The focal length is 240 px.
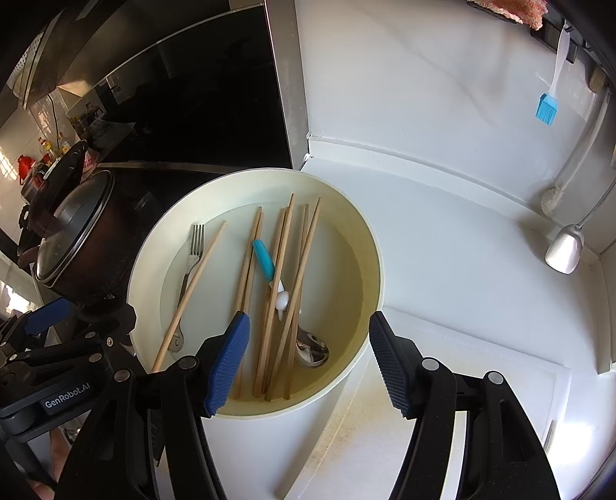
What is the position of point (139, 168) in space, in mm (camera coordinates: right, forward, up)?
(-476, 495, 262)

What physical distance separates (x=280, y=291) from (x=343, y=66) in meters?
0.321

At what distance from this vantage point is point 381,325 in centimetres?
9.7

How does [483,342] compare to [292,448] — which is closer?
[292,448]

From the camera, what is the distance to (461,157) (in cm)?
29.8

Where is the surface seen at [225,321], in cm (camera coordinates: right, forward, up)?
(-9.6, 25.1, -6.8)

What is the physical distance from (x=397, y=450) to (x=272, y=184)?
35.7cm

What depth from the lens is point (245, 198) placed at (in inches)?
12.55

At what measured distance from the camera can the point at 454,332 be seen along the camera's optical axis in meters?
0.234

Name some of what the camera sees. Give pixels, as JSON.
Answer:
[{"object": "blue brush", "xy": [546, 108]}]

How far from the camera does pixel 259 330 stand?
0.787 feet

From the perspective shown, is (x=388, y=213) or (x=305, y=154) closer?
(x=388, y=213)

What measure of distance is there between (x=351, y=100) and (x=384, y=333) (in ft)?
1.139

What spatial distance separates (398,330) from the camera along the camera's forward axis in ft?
0.804

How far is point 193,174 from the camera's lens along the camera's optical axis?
0.431 m

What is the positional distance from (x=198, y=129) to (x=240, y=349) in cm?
40.9

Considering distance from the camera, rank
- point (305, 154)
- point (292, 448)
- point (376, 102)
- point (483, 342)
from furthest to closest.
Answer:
point (305, 154)
point (376, 102)
point (483, 342)
point (292, 448)

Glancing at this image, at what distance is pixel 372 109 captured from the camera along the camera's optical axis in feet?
0.979
